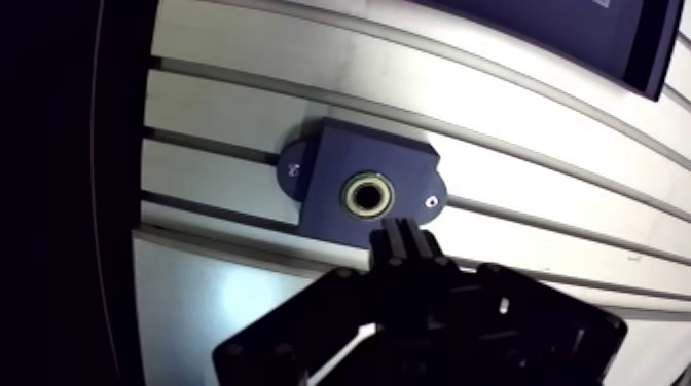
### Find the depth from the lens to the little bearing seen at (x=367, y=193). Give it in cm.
25.3 cm

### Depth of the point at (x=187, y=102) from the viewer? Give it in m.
0.244 m

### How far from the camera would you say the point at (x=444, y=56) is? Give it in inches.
9.4 in

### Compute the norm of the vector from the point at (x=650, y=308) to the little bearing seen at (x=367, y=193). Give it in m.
0.403 m

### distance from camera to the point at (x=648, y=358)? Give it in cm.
38.0 cm

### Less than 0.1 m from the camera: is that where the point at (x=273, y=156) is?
no

